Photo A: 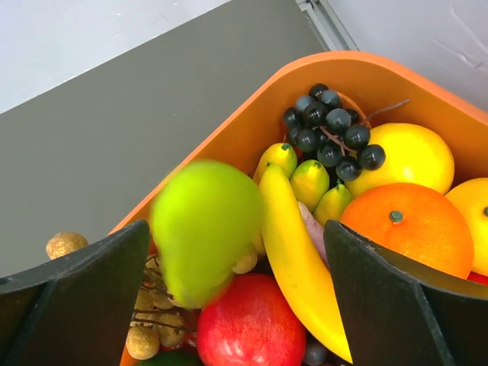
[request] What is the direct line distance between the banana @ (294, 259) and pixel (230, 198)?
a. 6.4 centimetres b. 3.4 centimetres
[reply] a.
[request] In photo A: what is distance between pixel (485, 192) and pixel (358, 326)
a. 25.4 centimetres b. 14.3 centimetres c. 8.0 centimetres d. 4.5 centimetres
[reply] b.
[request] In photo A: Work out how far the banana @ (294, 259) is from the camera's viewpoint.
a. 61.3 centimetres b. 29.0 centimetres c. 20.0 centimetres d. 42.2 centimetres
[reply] c.
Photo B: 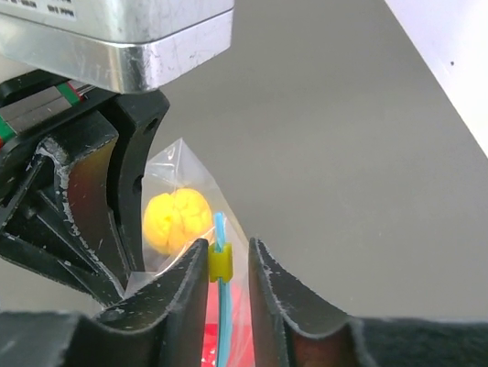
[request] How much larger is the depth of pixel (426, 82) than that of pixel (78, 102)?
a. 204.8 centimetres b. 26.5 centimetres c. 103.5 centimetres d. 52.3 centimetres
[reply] d.
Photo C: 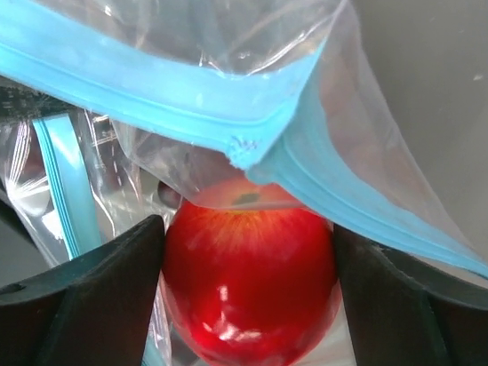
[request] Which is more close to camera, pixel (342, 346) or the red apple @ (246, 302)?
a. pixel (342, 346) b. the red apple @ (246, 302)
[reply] b.
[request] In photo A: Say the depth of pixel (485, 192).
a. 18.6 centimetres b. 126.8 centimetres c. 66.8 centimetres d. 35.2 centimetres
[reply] a.
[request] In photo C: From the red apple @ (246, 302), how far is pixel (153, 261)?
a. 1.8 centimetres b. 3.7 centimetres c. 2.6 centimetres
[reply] b.
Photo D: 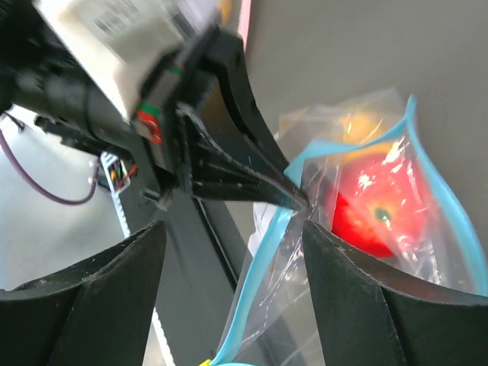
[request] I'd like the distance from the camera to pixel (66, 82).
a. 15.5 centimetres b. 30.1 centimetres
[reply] a.
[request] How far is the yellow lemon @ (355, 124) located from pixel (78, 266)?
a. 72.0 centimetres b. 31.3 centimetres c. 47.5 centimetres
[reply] b.
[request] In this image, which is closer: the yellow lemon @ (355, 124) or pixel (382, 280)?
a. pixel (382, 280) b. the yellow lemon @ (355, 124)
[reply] a.
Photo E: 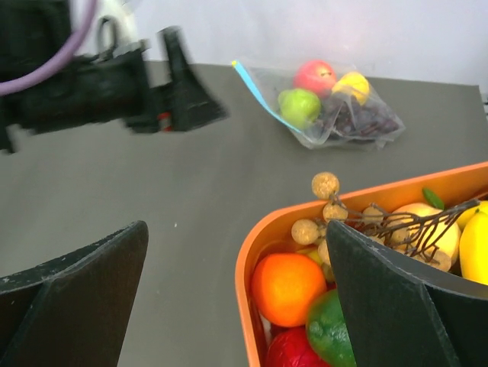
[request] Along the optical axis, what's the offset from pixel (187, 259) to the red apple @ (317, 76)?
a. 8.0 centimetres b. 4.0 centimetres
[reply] a.
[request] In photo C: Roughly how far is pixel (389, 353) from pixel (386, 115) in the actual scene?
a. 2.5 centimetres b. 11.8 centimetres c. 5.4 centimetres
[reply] b.
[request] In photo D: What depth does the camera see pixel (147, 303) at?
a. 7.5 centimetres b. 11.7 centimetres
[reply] b.
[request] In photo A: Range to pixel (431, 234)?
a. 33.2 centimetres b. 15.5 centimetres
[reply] b.
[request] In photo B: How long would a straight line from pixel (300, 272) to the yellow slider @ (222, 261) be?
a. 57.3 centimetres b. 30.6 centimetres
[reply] b.
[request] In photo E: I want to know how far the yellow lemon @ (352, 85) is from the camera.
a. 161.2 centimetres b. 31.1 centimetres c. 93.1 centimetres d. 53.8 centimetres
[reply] d.
